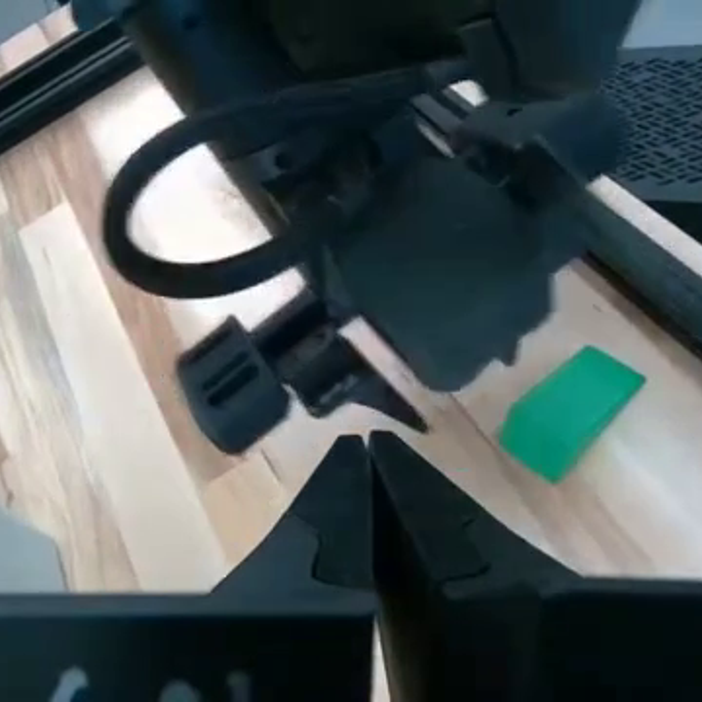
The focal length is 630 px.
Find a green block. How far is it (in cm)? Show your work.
Location: (568, 408)
Edge pixels: (521, 460), (610, 356)
Span in the image = √((610 - 521)² + (460 - 356)²) = 137 px
True span ≈ 6.3 cm
Depth = focal length · true span / span in the image = 630 · 6.3 / 137 = 29.0 cm
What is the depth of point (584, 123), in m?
0.21
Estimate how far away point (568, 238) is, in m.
0.17
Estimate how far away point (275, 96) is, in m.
0.17
